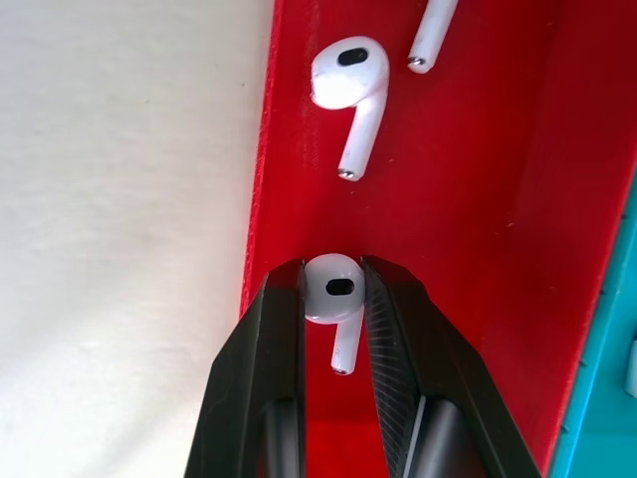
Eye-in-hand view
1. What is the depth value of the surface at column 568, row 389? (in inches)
3.5 in.
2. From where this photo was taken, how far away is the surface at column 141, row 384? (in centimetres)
11.8 cm.
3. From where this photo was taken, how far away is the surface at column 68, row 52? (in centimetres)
9.5 cm.
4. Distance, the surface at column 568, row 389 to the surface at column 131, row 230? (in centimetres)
11.4 cm.
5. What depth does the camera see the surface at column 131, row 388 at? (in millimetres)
118 mm.
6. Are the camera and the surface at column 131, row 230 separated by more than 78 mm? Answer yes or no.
Yes.
